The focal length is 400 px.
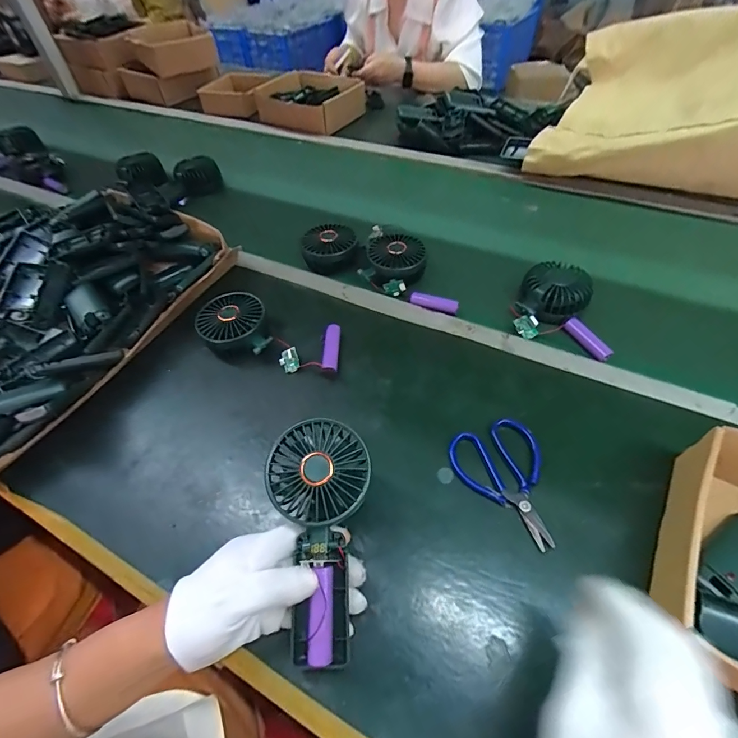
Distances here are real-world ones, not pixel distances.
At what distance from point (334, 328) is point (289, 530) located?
25.0 centimetres

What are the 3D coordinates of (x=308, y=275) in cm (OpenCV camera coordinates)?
(-9.3, -14.2, 60.9)

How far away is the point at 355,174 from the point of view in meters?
0.935

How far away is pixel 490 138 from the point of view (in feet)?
2.837

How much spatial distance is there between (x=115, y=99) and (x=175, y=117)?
0.696 feet

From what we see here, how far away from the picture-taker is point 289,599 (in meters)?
0.302

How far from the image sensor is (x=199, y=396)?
19.43 inches

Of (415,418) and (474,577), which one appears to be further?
(415,418)

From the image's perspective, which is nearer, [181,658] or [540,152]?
[181,658]

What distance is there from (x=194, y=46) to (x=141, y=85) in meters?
0.183

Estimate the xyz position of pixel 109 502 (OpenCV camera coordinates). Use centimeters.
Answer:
(-26.8, 13.7, 41.2)

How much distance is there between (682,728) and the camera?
180mm

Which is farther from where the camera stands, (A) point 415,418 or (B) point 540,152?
(B) point 540,152

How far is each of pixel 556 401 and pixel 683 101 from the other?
681mm

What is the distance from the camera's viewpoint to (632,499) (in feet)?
1.220

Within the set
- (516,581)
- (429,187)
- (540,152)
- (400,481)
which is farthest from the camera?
(429,187)

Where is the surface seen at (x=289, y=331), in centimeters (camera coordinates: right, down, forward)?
(-10.7, -5.1, 53.5)

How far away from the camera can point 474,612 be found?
0.336 m

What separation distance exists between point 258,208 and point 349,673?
75.2 centimetres

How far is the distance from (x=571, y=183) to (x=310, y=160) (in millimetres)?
578

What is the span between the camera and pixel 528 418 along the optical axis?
43.0 cm

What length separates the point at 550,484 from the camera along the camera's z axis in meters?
0.386

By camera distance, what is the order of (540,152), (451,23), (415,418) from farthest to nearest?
(451,23)
(540,152)
(415,418)
